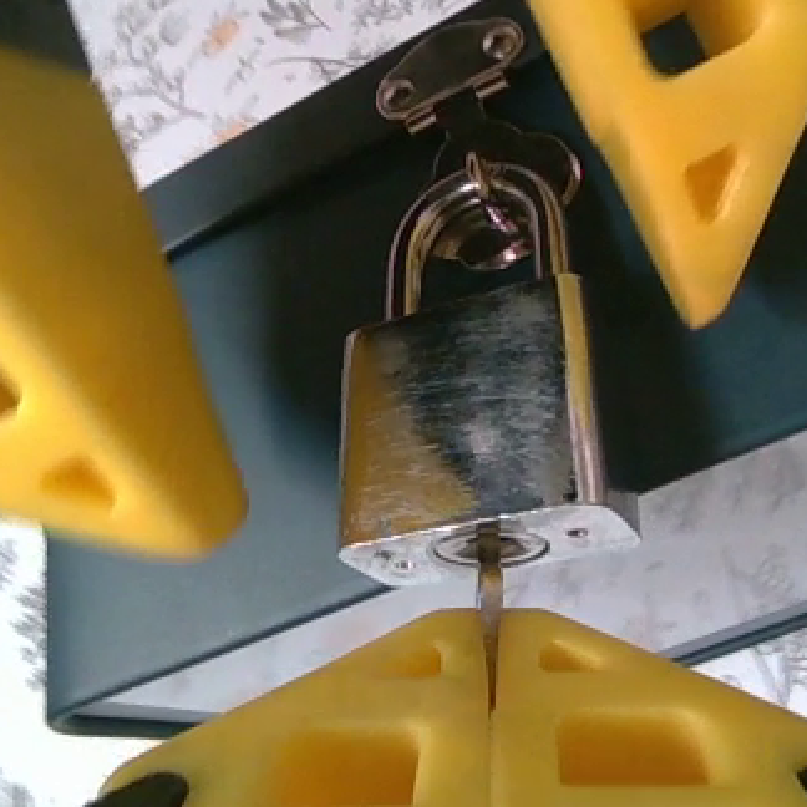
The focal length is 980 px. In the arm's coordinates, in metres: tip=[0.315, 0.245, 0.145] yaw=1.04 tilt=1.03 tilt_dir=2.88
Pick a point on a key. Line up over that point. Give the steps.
Key: pixel (489, 586)
Going straight down, the gripper lands at: (750, 759)
Offset right in the picture ≈ 0.001 m
Offset up in the picture ≈ 0.006 m
Picture right, in the arm's axes = (cos(yaw), sin(yaw)) = (cos(1.04), sin(1.04)) = (0.506, 0.862)
Picture up, in the arm's axes = (-sin(yaw), cos(yaw)) = (-0.862, 0.506)
Move = offset right * picture right + offset up * picture up = 0.001 * (0.506, 0.862) + 0.006 * (-0.862, 0.506) = (-0.005, 0.004) m
Goal = tip + move = (0.315, 0.245) + (-0.005, 0.004) = (0.310, 0.249) m
Distance to move = sqrt((-0.005)^2 + 0.004^2) = 0.006 m
Lined up before the move (within 0.02 m)? 0.006 < 0.02, so yes
